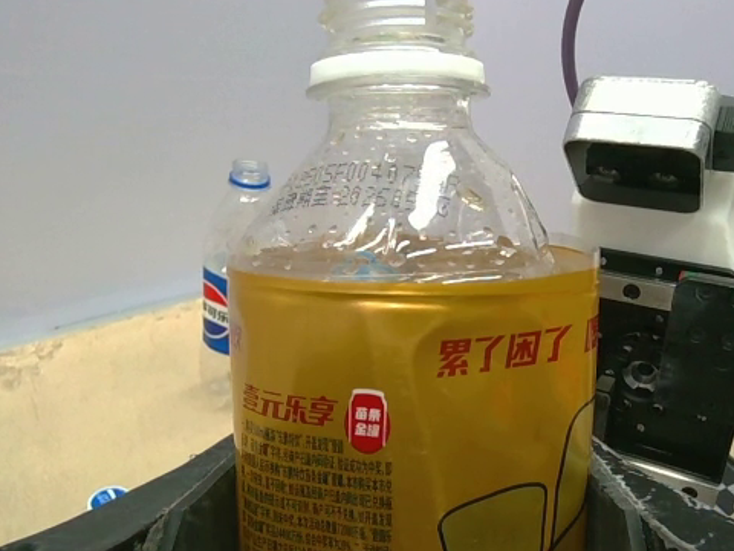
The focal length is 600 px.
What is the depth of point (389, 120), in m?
0.095
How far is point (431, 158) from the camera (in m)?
0.095
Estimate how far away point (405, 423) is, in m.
0.084
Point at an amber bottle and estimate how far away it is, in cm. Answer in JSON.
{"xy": [407, 424], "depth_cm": 8.4}
